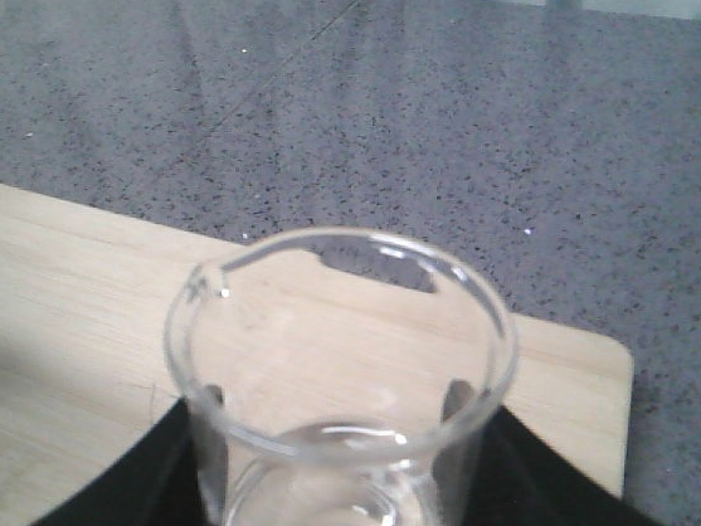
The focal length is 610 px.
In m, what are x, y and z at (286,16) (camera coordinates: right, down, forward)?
(-0.047, -0.180, 0.452)

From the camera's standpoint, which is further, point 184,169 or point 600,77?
point 600,77

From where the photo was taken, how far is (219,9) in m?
0.469

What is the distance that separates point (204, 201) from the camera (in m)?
0.285

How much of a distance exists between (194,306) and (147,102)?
0.299 m

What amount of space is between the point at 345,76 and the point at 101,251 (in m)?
0.203

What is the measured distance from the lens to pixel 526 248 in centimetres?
25.1

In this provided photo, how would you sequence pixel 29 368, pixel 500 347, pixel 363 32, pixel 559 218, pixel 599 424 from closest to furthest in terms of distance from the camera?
pixel 500 347, pixel 599 424, pixel 29 368, pixel 559 218, pixel 363 32

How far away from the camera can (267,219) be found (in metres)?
0.272

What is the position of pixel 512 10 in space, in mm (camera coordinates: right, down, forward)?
(115, -179, 442)

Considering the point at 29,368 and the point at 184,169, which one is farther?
the point at 184,169

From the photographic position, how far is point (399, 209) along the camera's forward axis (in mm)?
275

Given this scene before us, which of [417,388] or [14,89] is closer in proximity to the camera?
[417,388]

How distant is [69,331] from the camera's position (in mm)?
202

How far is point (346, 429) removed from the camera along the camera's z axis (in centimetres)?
10.3

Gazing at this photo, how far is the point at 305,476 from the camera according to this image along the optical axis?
8.1cm

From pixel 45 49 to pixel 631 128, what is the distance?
37.7 cm

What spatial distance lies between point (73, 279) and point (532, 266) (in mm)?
173

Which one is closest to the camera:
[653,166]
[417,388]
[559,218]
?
[417,388]

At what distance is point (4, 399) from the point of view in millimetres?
182

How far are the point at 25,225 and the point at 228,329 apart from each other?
18.4cm

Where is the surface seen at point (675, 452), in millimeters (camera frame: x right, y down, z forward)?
(94, 55, 181)

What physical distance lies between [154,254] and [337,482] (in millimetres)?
166
